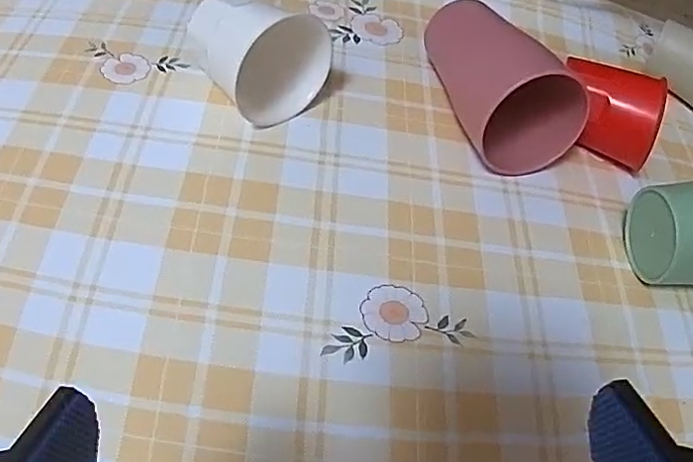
Moving the pink cup at x=533, y=116 the least distance sideways to touch a side border, which border, left or right, would it touch? -> Right.
If the white cup at x=269, y=57 and the pink cup at x=533, y=116 swapped places, which one would move rightward in the picture, the white cup at x=269, y=57 or the pink cup at x=533, y=116? -> The white cup.
